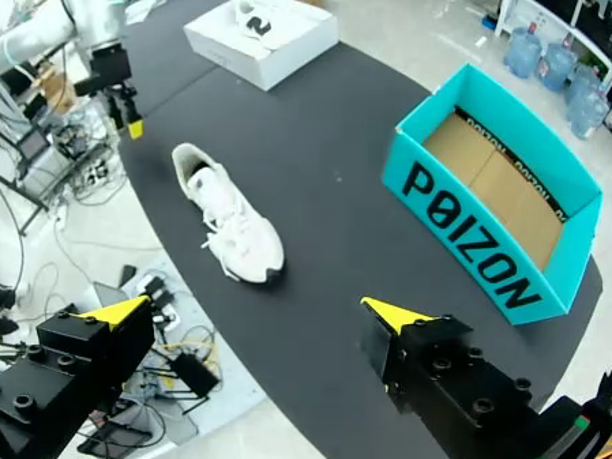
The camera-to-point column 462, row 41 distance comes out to 182.3cm.
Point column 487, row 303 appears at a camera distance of 45.0cm.
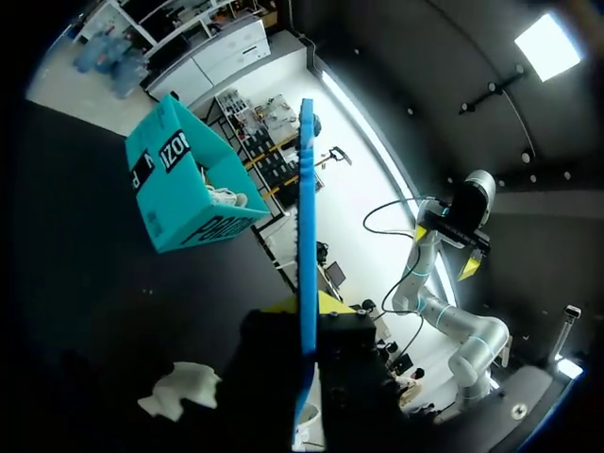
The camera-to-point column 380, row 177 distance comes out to 322.4cm.
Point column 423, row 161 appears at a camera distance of 296.0cm.
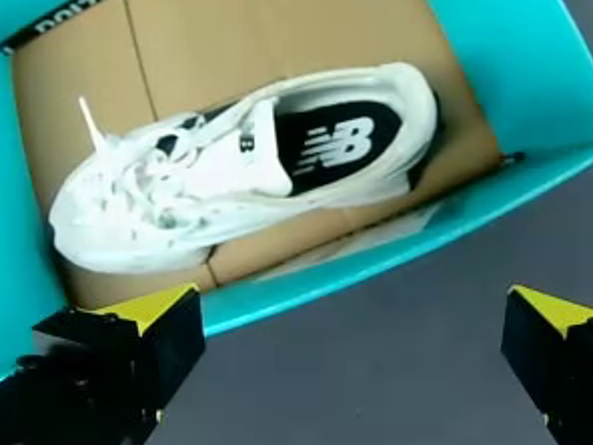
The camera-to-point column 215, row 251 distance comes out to 33.3cm.
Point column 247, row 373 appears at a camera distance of 34.3cm.
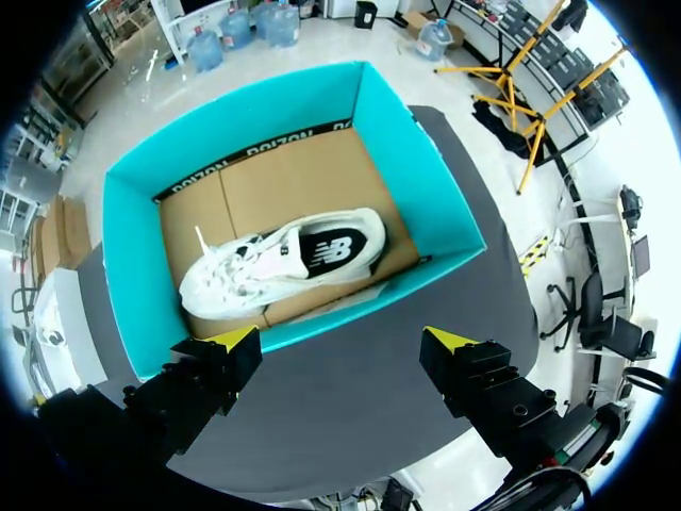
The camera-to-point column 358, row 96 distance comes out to 29.3cm.
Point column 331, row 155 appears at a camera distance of 35.7cm.
